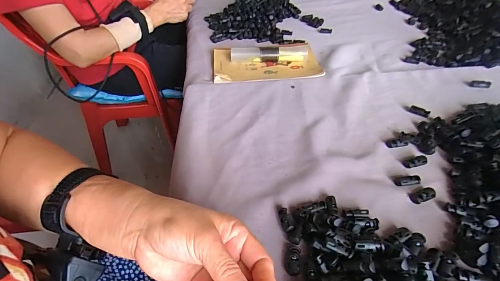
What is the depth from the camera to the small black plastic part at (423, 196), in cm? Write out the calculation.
Edge pixels: (410, 199), (435, 190)
Real span across the view ≈ 3.1 cm
Span in the image = √((435 - 410)² + (199 - 190)²) = 27 px
Focal length ≈ 280 px
Distance from the camera = focal length · real span / span in the image = 280 · 3.1 / 27 = 32.1 cm
